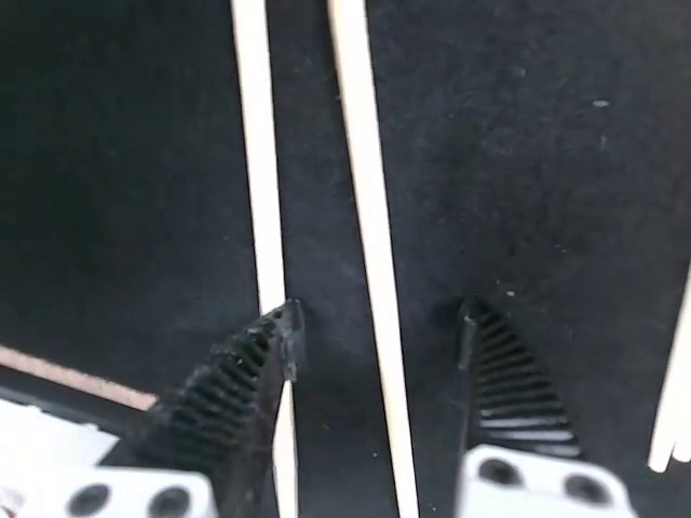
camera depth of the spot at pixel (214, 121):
10 centimeters
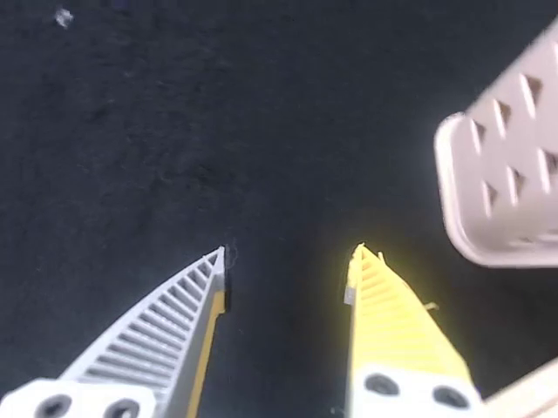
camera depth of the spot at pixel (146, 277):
17 centimeters
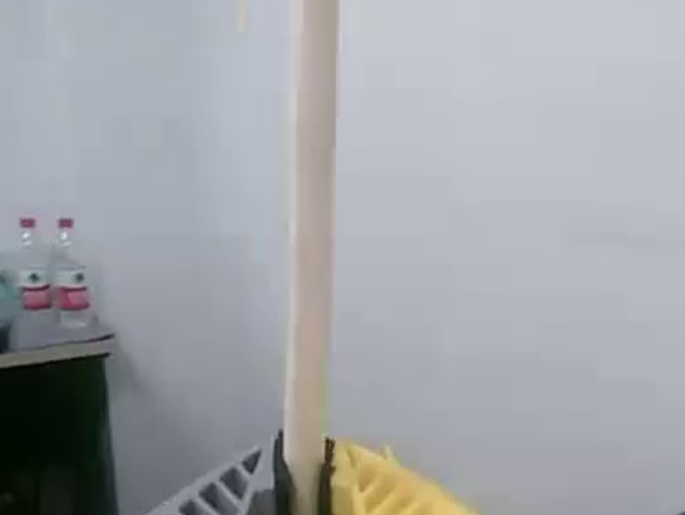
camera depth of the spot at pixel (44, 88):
179 centimeters
